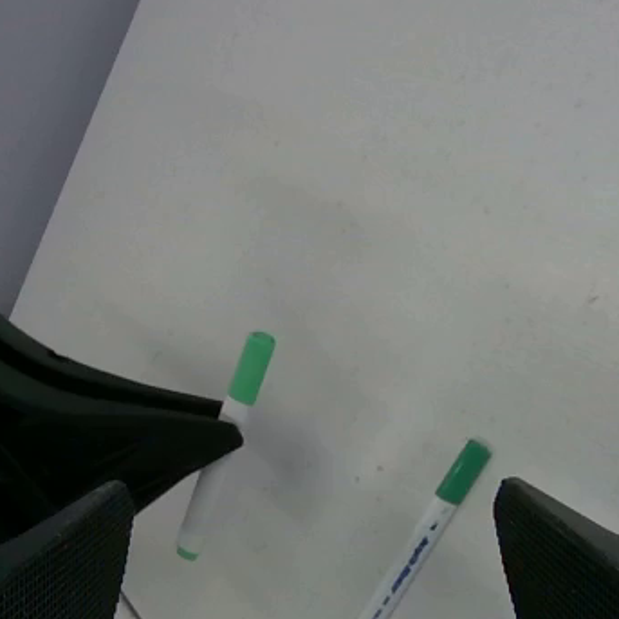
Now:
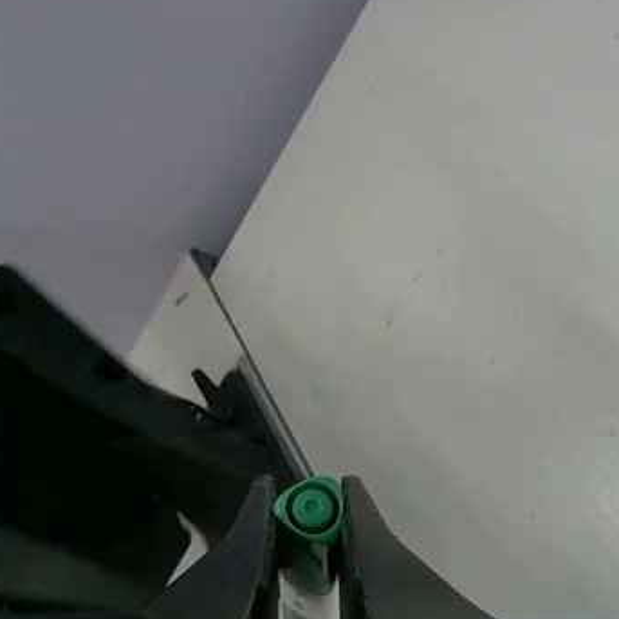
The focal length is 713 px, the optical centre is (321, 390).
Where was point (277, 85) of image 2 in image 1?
[20, 197]
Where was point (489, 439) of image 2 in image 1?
[225, 488]
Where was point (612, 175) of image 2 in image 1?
[284, 256]
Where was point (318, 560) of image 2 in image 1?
moved
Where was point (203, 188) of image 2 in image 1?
out of view
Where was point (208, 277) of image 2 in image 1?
out of view
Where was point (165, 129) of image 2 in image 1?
out of view
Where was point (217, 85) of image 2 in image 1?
out of view
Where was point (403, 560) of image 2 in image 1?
on the gripper
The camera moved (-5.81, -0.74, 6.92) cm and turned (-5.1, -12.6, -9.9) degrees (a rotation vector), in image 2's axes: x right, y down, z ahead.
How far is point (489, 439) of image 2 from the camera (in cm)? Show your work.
In image 1: (225, 488)
Lens distortion: small
With the camera's turn undone = (225, 488) rotated by (5.1, 12.6, 9.9) degrees = (372, 419)
Parallax in x = 372 − 489 = -117 px
Pixels from centre = 372 − 321 = 51 px
Depth = (focal length × move right − pixels from centre × move ahead) ÷ parallax = (713 × (-5.81) − 51 × 6.92) ÷ (-117) = (-4142.53 − 352.92) ÷ (-117) = -4495.45 ÷ (-117) = 38.4 cm
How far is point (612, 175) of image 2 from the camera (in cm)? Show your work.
In image 1: (284, 256)
Lens distortion: small
With the camera's turn undone = (284, 256) rotated by (5.1, 12.6, 9.9) degrees = (473, 196)
Parallax in x = 473 − 612 = -139 px
Pixels from centre = 473 − 321 = 152 px
Depth = (focal length × move right − pixels from centre × move ahead) ÷ parallax = (713 × (-5.81) − 152 × 6.92) ÷ (-139) = (-4142.53 − 1051.84) ÷ (-139) = -5194.37 ÷ (-139) = 37.4 cm
